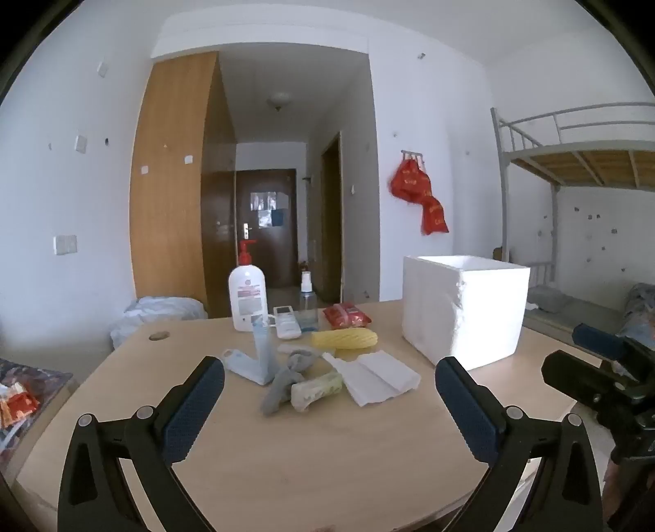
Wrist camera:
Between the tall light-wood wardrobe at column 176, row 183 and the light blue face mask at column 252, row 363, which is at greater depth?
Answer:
tall light-wood wardrobe
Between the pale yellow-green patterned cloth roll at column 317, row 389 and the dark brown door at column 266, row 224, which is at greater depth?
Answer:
dark brown door
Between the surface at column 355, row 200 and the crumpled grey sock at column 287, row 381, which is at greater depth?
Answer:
surface at column 355, row 200
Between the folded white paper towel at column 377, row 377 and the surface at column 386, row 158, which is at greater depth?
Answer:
surface at column 386, row 158
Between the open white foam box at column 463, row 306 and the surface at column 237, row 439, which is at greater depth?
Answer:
open white foam box at column 463, row 306
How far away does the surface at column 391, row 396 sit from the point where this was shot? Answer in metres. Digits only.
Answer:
0.296
